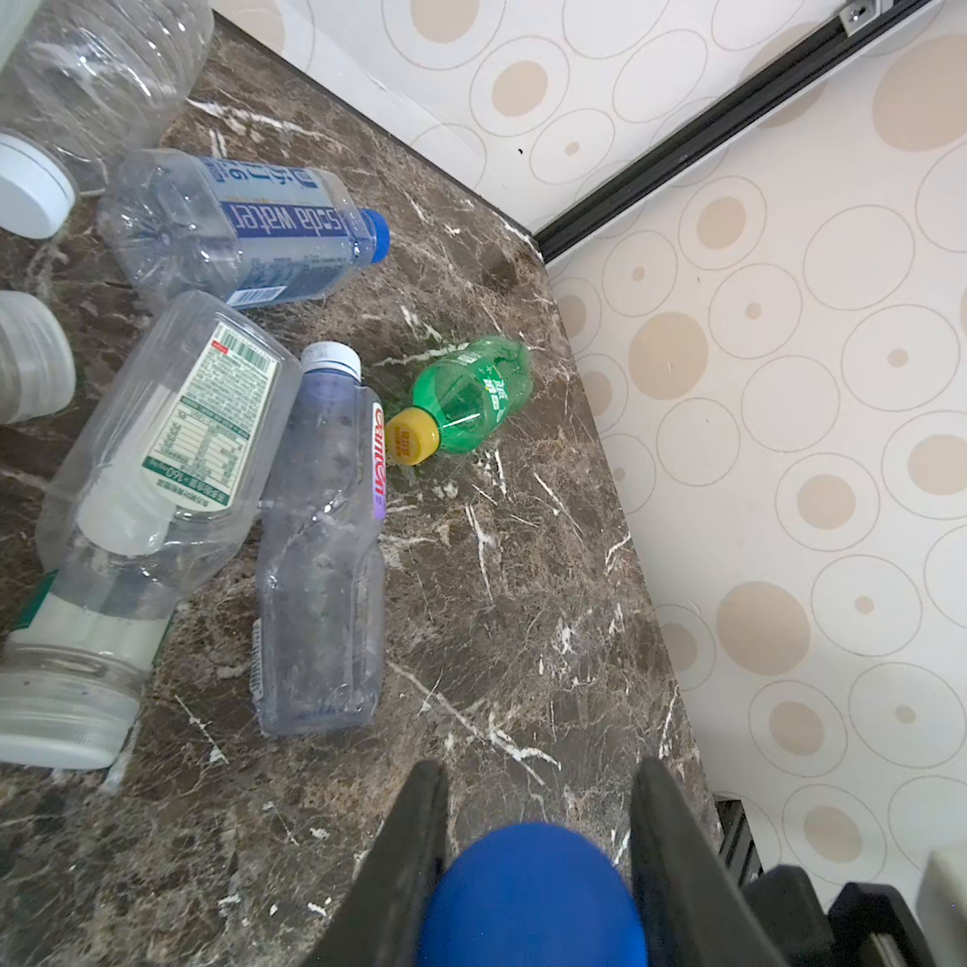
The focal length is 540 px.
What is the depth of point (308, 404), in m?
0.26
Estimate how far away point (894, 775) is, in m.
0.58
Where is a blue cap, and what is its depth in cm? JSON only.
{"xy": [533, 901], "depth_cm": 7.1}
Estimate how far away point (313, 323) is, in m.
0.34
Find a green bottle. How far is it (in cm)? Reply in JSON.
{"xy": [473, 388], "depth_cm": 36.4}
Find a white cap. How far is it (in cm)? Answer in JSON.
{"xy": [17, 186], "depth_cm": 20.3}
